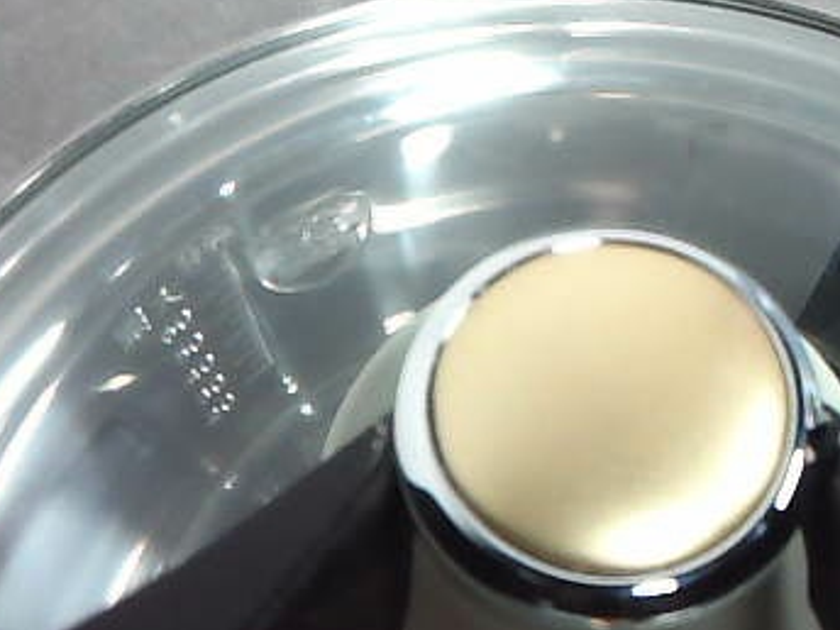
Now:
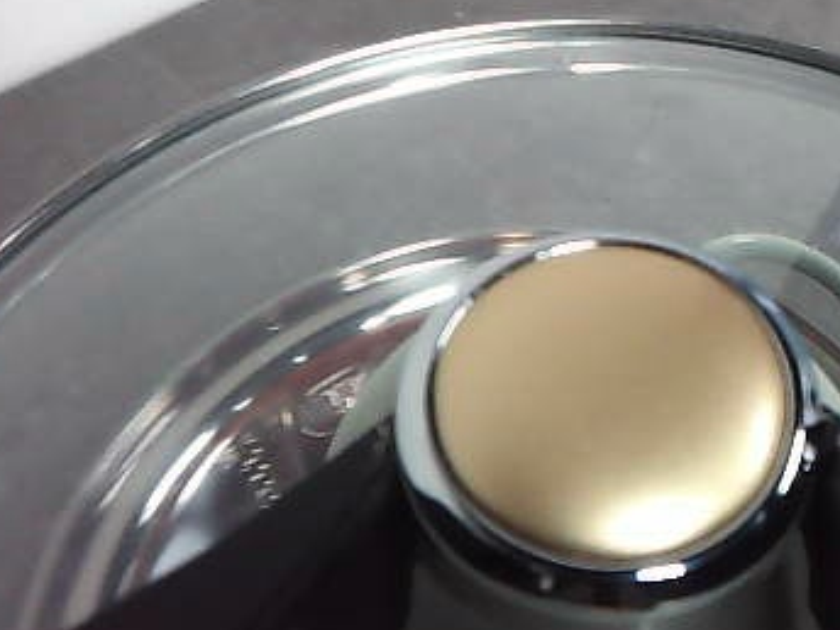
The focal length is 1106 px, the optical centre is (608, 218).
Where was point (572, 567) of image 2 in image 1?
moved
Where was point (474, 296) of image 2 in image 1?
moved
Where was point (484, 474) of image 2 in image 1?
moved
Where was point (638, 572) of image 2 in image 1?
moved
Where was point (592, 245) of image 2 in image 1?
moved
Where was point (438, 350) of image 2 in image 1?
moved
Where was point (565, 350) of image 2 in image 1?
moved
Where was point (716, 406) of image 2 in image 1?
moved
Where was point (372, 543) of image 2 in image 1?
on the gripper
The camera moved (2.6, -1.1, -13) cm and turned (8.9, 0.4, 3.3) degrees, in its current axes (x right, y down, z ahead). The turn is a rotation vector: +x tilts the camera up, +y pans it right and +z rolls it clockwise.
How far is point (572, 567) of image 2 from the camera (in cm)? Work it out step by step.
Same point in image 1: it moved, so can't triangulate
Estimated depth ≈ 9.7 cm
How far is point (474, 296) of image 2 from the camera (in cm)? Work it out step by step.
Same point in image 1: it moved, so can't triangulate
Estimated depth ≈ 11.8 cm
